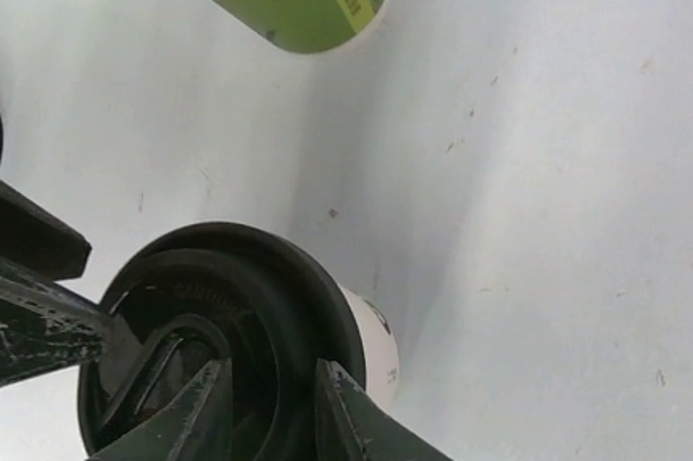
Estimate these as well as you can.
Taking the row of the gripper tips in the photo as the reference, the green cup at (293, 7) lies above it.
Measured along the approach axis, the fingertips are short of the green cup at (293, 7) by 14.7cm.
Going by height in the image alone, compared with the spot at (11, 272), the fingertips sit lower.
